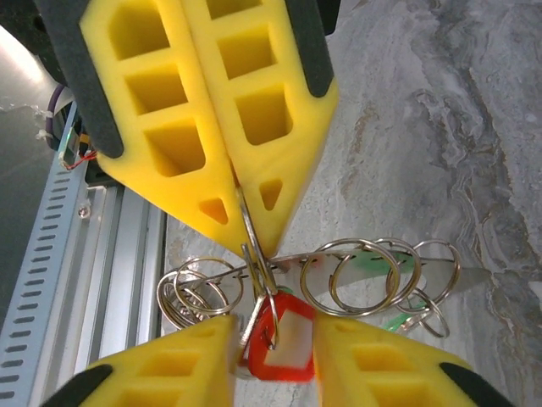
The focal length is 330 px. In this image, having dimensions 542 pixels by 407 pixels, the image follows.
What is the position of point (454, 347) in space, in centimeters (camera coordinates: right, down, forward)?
(12.9, 10.1, 23.2)

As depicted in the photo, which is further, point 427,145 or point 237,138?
point 427,145

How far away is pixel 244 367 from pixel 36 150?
1.314 feet

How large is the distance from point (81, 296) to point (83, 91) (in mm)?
271

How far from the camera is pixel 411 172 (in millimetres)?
306

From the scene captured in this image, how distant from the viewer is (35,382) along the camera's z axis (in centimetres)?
25.0

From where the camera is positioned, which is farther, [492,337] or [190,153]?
[492,337]

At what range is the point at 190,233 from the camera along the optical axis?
0.298 metres

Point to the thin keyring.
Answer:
[255, 253]

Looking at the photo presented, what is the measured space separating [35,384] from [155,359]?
0.851ft

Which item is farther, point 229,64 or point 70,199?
point 70,199

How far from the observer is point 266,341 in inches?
3.58

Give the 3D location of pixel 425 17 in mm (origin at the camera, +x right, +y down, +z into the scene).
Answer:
(196, -238, 418)

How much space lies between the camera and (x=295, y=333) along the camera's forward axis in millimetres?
94

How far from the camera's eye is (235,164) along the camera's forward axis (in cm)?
6.7

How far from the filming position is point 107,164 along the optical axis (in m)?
0.066

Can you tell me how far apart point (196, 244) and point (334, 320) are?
0.738 ft

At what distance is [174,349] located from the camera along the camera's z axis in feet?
0.235

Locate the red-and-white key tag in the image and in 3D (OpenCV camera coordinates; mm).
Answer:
(282, 344), at (3, 40, 93)
